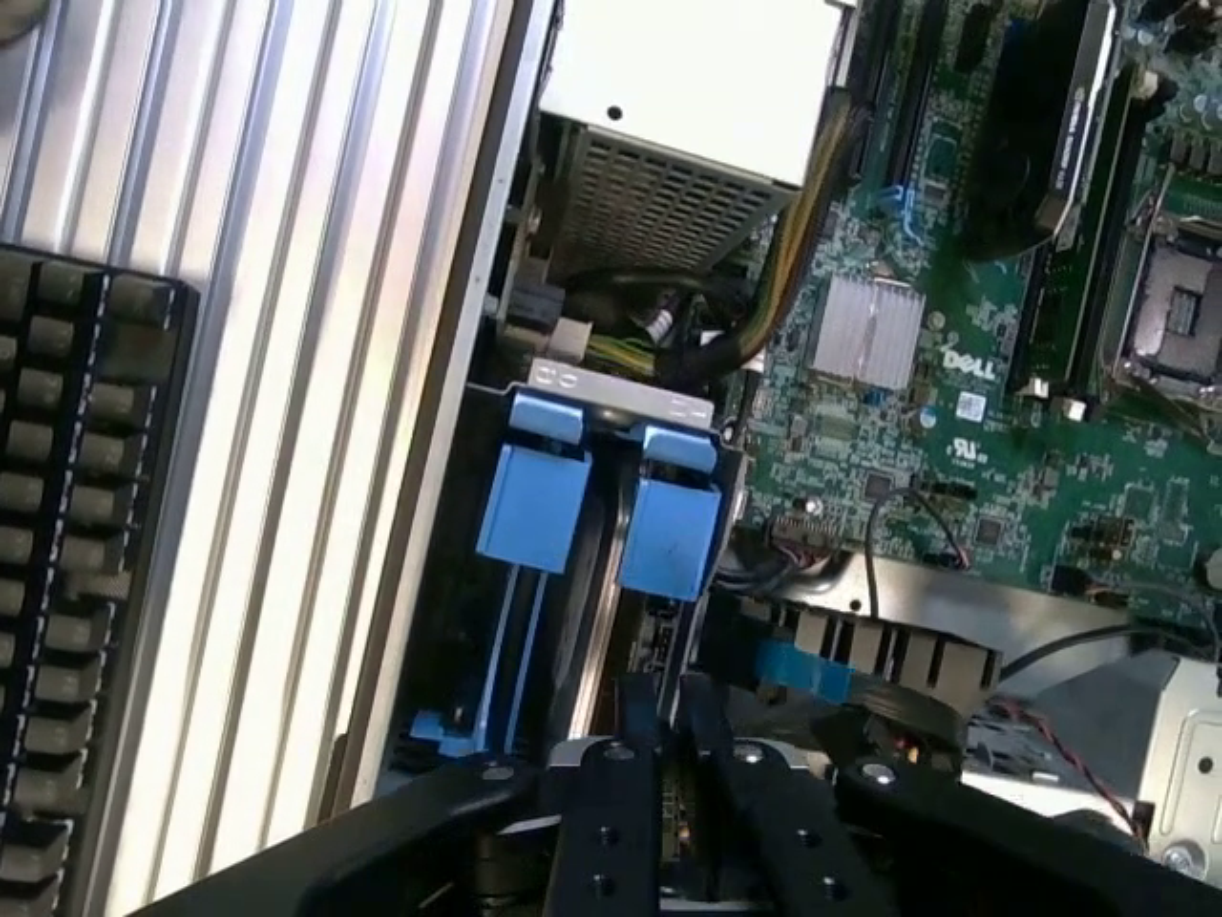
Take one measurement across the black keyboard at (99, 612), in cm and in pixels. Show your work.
Physical size ~ 22.5 cm
Opposite edges: (99, 266), (99, 830)
Apparent size = 830 - 266 = 564 px
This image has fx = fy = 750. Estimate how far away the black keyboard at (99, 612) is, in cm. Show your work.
Distance from the camera = focal length * physical size / apparent size = 750 * 22.5 / 564 = 29.9 cm
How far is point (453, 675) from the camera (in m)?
0.21
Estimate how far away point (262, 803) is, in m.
0.33
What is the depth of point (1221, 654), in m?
0.31
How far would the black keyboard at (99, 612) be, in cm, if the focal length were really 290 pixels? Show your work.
Distance from the camera = focal length * physical size / apparent size = 290 * 22.5 / 564 = 11.6 cm
